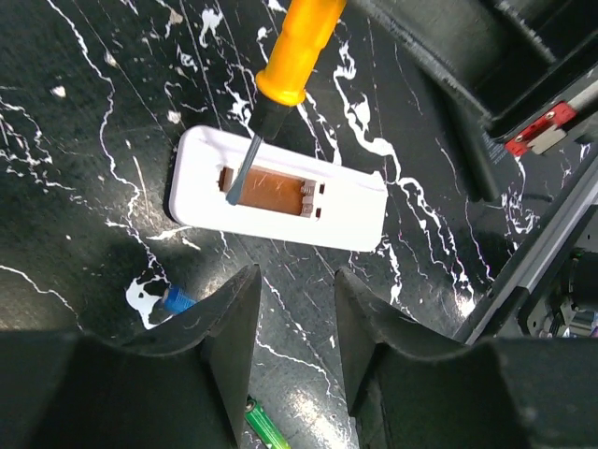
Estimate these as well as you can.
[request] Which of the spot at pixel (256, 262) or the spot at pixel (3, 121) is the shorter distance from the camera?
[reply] Looks like the spot at pixel (3, 121).
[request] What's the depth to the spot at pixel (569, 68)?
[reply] Maybe 10.0 centimeters.
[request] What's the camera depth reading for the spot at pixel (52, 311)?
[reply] Somewhere near 15.9 centimeters.
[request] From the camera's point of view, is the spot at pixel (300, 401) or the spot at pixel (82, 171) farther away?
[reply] Looks like the spot at pixel (300, 401).
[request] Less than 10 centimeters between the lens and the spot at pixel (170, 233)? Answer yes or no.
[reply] no
